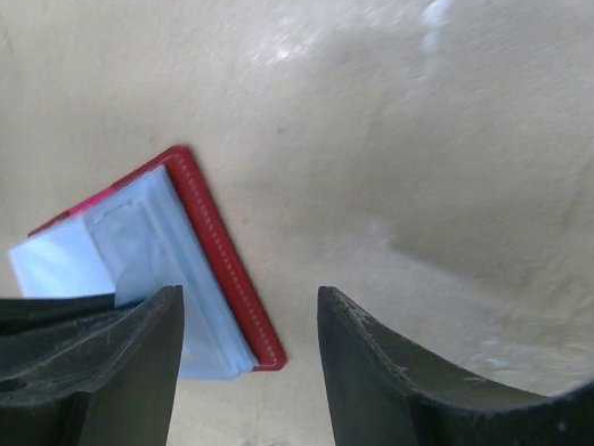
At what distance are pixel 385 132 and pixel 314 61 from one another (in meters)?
0.033

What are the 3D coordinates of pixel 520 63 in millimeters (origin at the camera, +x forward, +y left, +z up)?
(128, -56, 40)

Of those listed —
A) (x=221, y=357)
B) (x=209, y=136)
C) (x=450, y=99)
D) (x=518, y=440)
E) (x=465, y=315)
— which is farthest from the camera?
(x=221, y=357)

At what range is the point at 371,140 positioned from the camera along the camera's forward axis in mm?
157

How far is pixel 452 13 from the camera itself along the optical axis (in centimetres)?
13.2

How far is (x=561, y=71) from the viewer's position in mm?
124

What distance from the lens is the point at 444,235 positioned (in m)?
0.155

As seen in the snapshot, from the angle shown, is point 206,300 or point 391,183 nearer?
point 391,183

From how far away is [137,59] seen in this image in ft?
0.651

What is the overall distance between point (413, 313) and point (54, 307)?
136 millimetres

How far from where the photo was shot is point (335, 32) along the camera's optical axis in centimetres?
15.1

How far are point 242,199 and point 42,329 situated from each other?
0.296 feet

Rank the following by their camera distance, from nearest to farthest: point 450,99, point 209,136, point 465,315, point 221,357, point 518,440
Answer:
point 518,440 → point 450,99 → point 465,315 → point 209,136 → point 221,357

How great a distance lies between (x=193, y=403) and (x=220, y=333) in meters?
0.078

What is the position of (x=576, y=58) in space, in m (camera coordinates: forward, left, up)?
(0.122, -0.066, 0.039)

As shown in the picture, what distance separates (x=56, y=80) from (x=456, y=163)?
0.194 meters

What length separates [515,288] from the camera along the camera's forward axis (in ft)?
0.488

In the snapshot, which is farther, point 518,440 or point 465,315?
point 465,315

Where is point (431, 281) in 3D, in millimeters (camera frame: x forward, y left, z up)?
(163, -43, -19)

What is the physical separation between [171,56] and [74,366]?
141 mm

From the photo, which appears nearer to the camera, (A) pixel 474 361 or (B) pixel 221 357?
(A) pixel 474 361

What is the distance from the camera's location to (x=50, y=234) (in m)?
0.254

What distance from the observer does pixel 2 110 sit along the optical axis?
0.887ft
